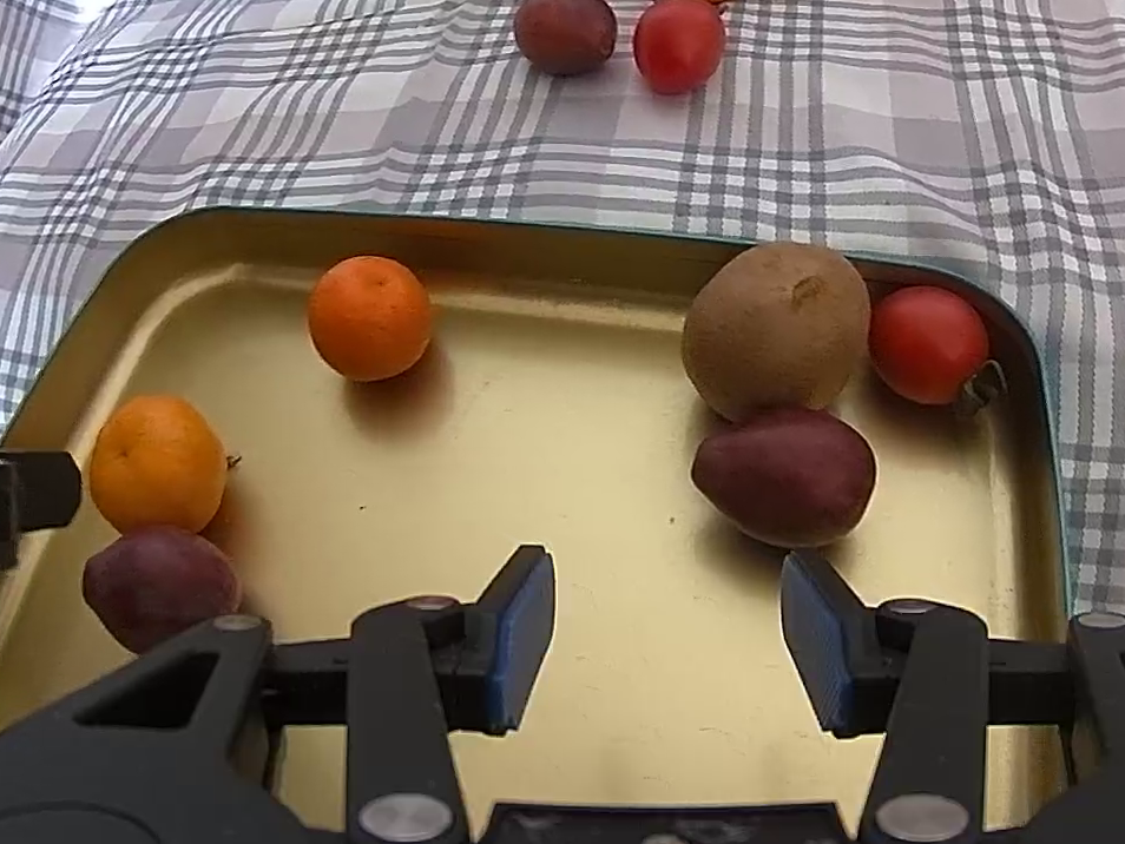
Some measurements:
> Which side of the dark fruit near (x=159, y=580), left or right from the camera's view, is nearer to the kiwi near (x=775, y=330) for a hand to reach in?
right
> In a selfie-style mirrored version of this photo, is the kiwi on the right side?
no
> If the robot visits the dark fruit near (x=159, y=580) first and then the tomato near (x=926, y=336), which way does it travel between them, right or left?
right
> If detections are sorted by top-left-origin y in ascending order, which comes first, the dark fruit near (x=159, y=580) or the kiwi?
the kiwi
